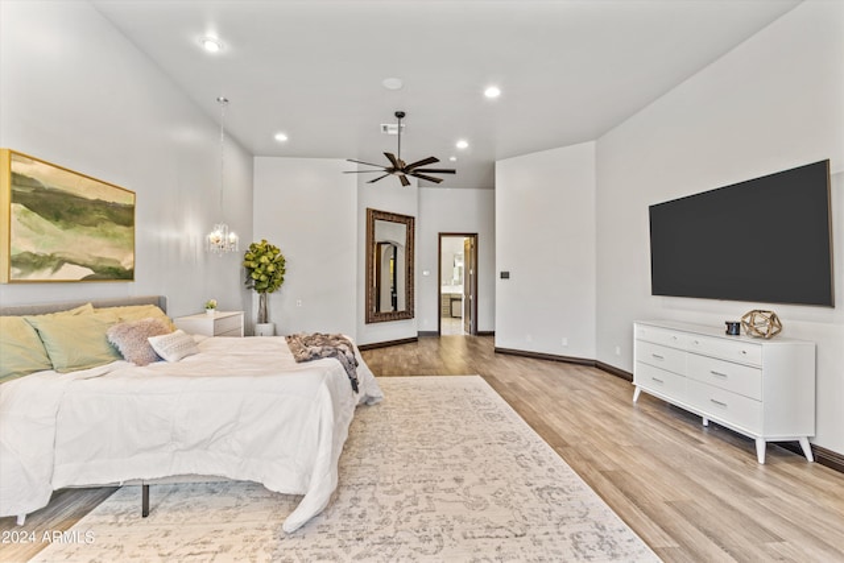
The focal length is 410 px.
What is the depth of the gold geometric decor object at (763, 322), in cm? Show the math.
Edges: (740, 324), (782, 324)
Real size ~ 32.1 cm
Apparent size = 782 - 740 = 42 px
Depth = focal length * real size / apparent size = 410 * 32.1 / 42 = 313.4 cm
